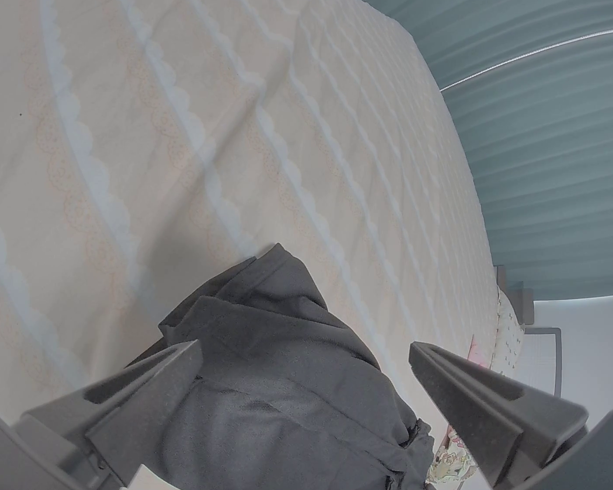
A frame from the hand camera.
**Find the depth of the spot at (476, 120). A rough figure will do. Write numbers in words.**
Forty-one inches

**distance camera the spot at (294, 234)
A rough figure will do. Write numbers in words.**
Eight inches

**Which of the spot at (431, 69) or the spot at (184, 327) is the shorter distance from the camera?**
The spot at (184, 327)

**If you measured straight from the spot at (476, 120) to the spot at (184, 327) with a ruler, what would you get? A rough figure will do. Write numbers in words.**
Sixty-four inches

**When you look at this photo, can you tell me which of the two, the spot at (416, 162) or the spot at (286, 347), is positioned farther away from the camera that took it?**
The spot at (416, 162)

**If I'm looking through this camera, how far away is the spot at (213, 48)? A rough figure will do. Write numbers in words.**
Six inches

